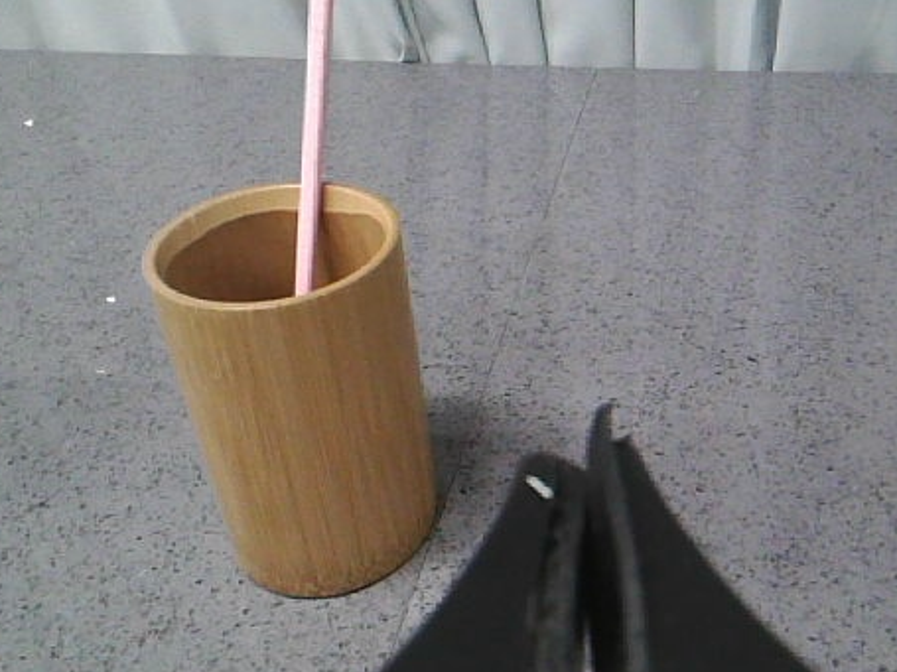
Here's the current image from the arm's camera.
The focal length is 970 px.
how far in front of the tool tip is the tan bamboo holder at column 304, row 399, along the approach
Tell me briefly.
Something like 6.9 inches.

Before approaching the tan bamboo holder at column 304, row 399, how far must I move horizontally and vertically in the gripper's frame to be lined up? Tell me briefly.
You'd move 3.4 inches left and 3.1 inches down.

